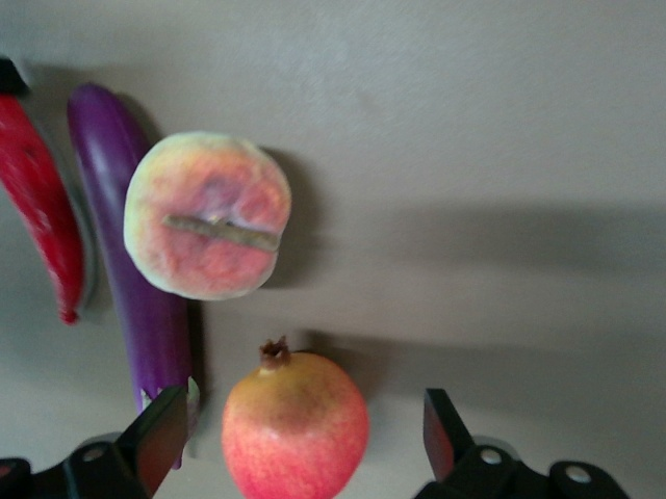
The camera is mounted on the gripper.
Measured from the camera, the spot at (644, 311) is 7.4 in away.
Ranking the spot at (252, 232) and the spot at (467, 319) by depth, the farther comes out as the spot at (467, 319).
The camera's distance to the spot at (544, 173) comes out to 7.3 in.
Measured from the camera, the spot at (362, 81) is 7.8 in away.
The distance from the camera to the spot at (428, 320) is 8.6 in.
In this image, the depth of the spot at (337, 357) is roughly 9.5 in.
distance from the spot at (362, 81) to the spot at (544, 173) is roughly 3.8 in
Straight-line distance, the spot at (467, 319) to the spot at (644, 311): 3.2 in.
